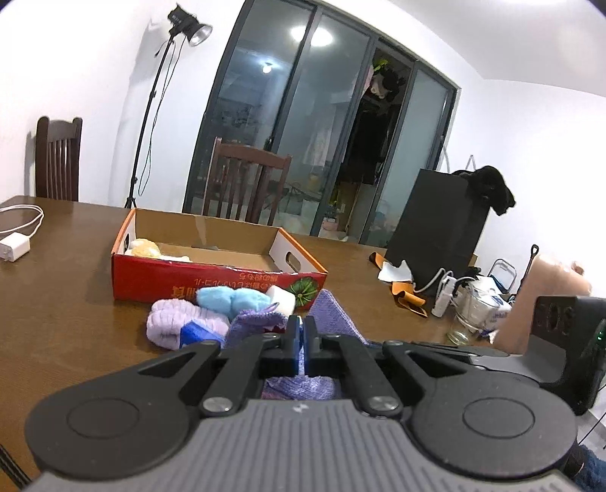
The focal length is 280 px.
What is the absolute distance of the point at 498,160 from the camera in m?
2.33

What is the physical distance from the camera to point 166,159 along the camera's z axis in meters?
1.74

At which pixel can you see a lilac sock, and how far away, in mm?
[174,325], 280 mm

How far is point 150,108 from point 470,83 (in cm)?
316.6

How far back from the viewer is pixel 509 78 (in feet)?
6.70

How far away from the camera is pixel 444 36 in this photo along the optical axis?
6.357 feet

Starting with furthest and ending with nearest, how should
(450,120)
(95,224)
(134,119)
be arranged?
1. (450,120)
2. (134,119)
3. (95,224)

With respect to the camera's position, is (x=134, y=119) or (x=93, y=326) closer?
(x=93, y=326)

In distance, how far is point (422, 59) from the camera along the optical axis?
81.85 inches

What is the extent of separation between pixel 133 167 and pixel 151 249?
154.8cm

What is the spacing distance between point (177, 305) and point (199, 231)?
286 mm

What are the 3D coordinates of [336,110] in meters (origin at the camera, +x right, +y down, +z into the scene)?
(0.291, -1.213, 2.184)

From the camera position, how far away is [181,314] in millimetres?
294

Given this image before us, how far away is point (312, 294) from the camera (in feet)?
1.50

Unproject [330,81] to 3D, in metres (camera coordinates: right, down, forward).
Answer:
(0.236, -1.440, 2.049)

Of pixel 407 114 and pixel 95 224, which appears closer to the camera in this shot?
pixel 95 224

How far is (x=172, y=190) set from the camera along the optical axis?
1.85 m

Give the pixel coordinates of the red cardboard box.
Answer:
(212, 281)

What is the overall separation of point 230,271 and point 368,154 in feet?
8.32
